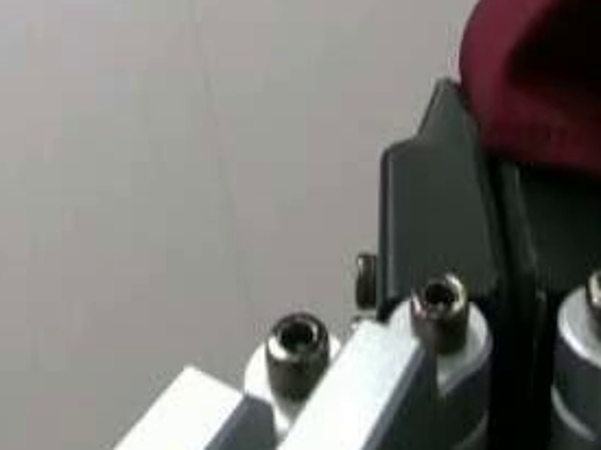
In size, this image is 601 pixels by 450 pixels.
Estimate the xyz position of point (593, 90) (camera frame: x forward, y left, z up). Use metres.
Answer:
(0.125, -0.054, 0.019)

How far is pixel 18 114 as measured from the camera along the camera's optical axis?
0.89m

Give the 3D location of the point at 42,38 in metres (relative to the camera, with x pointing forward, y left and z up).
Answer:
(0.922, 0.316, 0.176)

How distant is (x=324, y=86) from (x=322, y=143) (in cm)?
6.5

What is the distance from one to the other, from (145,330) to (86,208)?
5.28 inches

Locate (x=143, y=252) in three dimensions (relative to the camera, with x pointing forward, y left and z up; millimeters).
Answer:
(832, 172, -21)

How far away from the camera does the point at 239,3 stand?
952 millimetres

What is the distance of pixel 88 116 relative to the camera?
88.8 cm

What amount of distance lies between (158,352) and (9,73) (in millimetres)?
331

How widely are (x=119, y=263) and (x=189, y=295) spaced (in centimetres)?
8.3

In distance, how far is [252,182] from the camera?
866 mm

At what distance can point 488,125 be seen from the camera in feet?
0.39

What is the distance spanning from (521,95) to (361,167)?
2.479ft

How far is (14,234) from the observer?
83.5 cm

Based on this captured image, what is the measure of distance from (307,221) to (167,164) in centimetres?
17.3

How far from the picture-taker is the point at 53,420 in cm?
76.8

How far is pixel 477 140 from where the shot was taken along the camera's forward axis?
122 mm

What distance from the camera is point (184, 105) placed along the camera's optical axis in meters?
0.90
